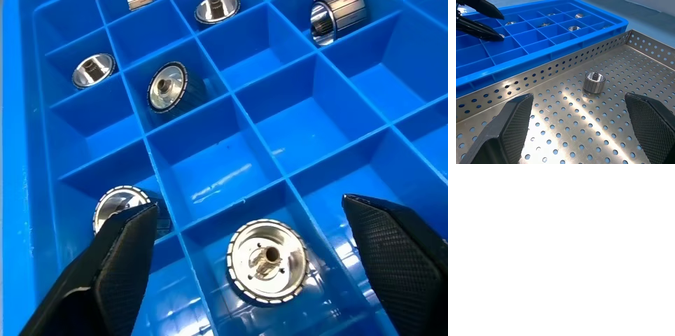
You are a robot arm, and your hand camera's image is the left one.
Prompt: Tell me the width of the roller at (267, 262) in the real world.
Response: around 3.5 centimetres

